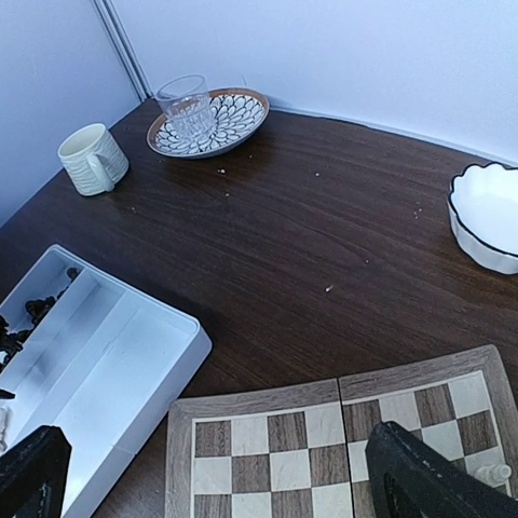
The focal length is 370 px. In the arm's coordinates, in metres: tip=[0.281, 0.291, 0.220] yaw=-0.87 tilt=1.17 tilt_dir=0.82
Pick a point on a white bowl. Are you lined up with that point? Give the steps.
White bowl: at (501, 210)
Going straight down, the gripper lands at: (292, 495)
Error right in the picture ≈ 0.282 m
Error up in the picture ≈ 0.234 m
Picture right, in the arm's axes = (cos(yaw), sin(yaw)) = (cos(-0.87), sin(-0.87)) = (0.645, -0.764)
Picture up, in the arm's axes = (-sin(yaw), cos(yaw)) = (0.764, 0.645)
Move = error right × picture right + error up × picture up = 0.282 × (0.645, -0.764) + 0.234 × (0.764, 0.645) = (0.361, -0.065) m
Target = tip + move = (0.281, 0.291) + (0.361, -0.065) = (0.642, 0.226) m
Length of the move = √(0.361² + (-0.065)²) = 0.367 m
Lined up (within 0.02 m)? 0.367 ≥ 0.02, so no
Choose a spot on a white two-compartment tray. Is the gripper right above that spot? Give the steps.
White two-compartment tray: at (100, 371)
Going straight down, the gripper lands at: (292, 495)
Error right in the picture ≈ -0.187 m
Error up in the picture ≈ 0.135 m
Picture right, in the arm's axes = (cos(yaw), sin(yaw)) = (cos(-0.87), sin(-0.87)) = (0.645, -0.764)
Picture up, in the arm's axes = (-sin(yaw), cos(yaw)) = (0.764, 0.645)
Move = error right × picture right + error up × picture up = -0.187 × (0.645, -0.764) + 0.135 × (0.764, 0.645) = (-0.017, 0.230) m
Target = tip + move = (0.281, 0.291) + (-0.017, 0.230) = (0.264, 0.521) m
Length of the move = √((-0.017)² + 0.230²) = 0.231 m
Lined up (within 0.02 m)? 0.231 ≥ 0.02, so no
